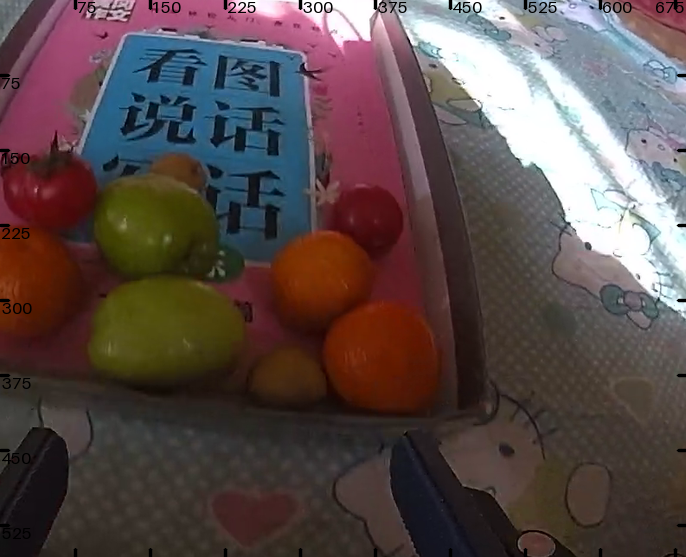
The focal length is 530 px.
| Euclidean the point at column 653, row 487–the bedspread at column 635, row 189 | 22 cm |
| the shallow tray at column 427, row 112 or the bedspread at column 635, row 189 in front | the shallow tray |
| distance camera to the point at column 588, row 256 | 30 cm |
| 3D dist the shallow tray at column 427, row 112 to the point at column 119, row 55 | 17 cm |
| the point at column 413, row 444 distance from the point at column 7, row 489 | 8 cm |
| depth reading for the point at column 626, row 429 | 23 cm |
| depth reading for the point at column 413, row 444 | 11 cm |
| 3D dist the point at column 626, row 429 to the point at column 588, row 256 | 11 cm |
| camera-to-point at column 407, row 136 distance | 28 cm |
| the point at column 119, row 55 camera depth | 27 cm |
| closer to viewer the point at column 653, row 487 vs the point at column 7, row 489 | the point at column 7, row 489 |
